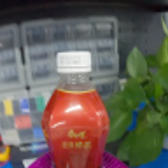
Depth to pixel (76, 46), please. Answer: 42.7 cm.
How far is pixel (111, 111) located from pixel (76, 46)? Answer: 20.3 cm.
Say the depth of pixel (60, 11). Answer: 51.7 cm.
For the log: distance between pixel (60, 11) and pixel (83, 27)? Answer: 17.1 cm.
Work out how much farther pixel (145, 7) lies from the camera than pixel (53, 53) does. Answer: 19.2 cm.
